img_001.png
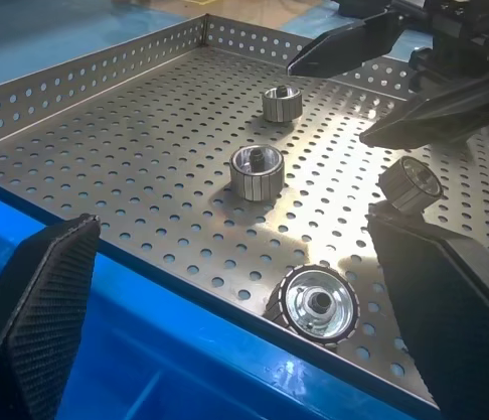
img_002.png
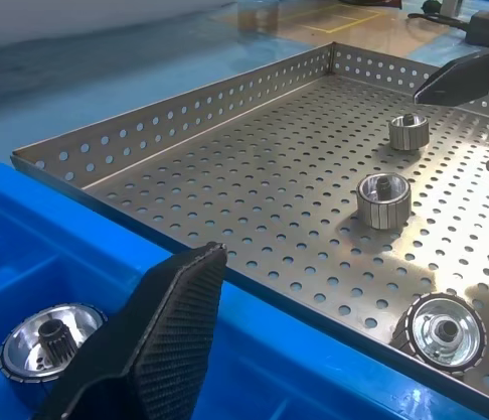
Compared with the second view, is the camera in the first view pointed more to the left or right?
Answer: right
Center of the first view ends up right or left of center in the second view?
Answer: right
